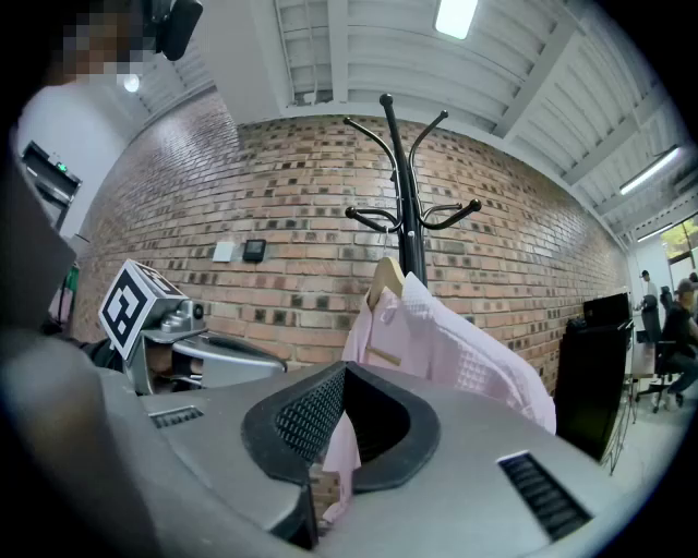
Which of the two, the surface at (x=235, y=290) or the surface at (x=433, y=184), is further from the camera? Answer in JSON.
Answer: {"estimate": "surface at (x=433, y=184)"}
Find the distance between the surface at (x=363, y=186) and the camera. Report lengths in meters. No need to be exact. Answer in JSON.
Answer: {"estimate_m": 0.71}
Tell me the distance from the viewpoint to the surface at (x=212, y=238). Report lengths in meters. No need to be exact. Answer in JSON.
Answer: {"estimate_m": 0.65}
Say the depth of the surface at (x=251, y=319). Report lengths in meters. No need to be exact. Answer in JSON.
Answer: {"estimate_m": 0.56}
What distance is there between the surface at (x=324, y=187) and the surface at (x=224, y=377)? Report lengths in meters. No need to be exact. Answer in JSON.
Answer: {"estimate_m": 0.78}
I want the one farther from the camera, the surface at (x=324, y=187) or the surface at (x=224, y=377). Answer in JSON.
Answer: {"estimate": "surface at (x=324, y=187)"}
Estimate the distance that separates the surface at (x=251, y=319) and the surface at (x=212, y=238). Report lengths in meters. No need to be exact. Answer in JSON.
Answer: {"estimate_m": 0.46}
